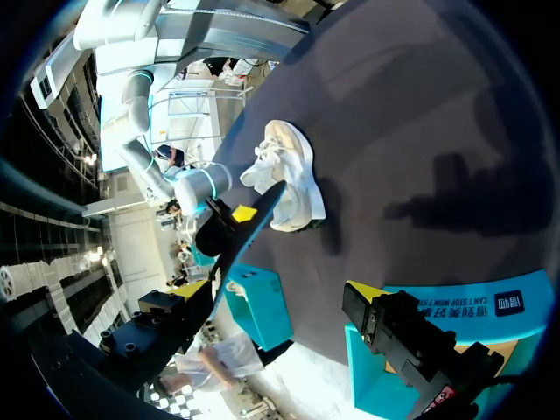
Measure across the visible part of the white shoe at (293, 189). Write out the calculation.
Real size: about 21.8 cm
Edges: (262, 142), (313, 219)
Size in the image = sqrt((313 - 262)^2 + (219 - 142)^2) = 92 px
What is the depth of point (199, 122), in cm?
345.9
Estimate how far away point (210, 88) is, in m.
1.850
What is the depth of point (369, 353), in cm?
24.0
